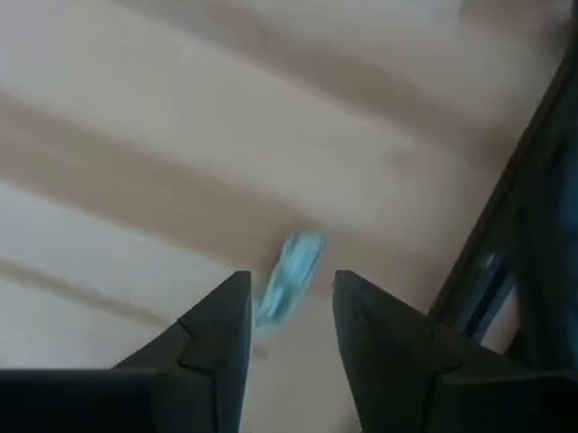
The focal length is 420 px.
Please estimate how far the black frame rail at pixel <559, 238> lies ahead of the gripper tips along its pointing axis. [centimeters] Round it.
The approach depth from the fingertips to the black frame rail at pixel <559, 238> is about 7 centimeters.
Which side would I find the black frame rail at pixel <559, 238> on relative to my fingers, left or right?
With the gripper as reference, the black frame rail at pixel <559, 238> sits to the right.
